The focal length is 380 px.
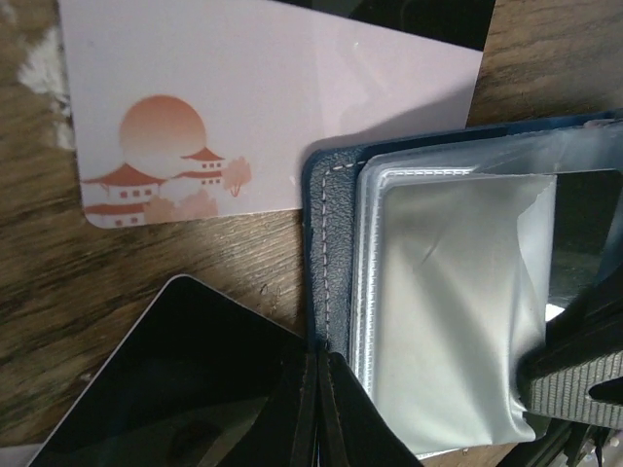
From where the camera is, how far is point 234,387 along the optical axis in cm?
8.5

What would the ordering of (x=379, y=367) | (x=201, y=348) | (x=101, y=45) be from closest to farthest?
(x=101, y=45) < (x=201, y=348) < (x=379, y=367)

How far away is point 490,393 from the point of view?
102 mm

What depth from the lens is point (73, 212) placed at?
0.06 meters

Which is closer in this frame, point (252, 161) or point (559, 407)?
point (252, 161)

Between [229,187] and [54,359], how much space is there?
4.0 cm

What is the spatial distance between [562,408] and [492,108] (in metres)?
0.08

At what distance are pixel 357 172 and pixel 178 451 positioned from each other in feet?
0.23

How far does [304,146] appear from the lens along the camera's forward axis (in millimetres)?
73

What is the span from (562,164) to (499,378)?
0.06 m

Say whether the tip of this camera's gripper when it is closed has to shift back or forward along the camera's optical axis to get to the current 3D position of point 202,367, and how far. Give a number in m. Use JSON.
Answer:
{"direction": "back", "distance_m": 0.017}

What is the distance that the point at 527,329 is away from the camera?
0.324 ft

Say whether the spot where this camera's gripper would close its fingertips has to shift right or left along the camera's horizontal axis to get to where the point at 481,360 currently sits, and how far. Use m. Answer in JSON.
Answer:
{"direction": "right", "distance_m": 0.043}

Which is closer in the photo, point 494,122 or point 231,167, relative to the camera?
point 231,167

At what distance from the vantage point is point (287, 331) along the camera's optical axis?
8.8 cm

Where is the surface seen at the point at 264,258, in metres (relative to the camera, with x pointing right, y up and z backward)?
(-0.010, -0.004, -0.078)

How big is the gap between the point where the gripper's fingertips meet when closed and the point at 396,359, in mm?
20

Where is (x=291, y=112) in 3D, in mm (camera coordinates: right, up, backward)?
(-4, 22, -69)

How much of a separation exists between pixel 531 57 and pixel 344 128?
0.216 feet

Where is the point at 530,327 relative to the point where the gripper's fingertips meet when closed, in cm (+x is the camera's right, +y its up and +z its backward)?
(5.5, 1.1, -0.4)

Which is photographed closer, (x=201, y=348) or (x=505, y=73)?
(x=201, y=348)

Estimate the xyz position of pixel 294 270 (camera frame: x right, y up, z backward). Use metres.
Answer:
(-0.005, -0.007, -0.083)

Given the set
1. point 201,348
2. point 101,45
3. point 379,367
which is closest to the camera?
point 101,45

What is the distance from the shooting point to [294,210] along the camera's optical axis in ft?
0.25

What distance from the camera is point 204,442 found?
0.09 metres

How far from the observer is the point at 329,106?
0.07m

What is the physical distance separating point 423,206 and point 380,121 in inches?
0.82
